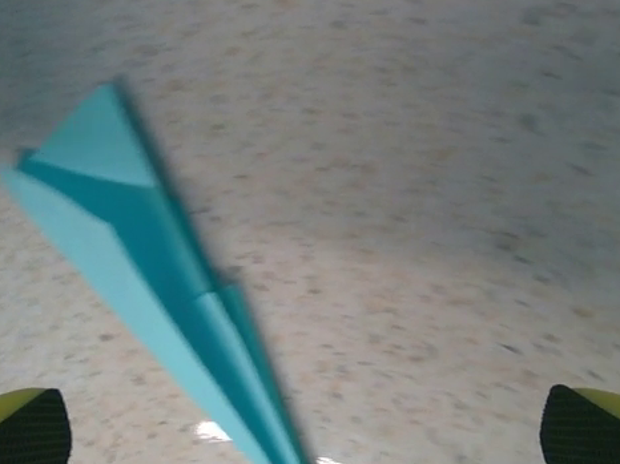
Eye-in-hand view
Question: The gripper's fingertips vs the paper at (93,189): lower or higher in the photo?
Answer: lower

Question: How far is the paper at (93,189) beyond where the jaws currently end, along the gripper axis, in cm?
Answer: 13

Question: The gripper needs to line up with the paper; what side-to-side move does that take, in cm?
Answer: left: 9

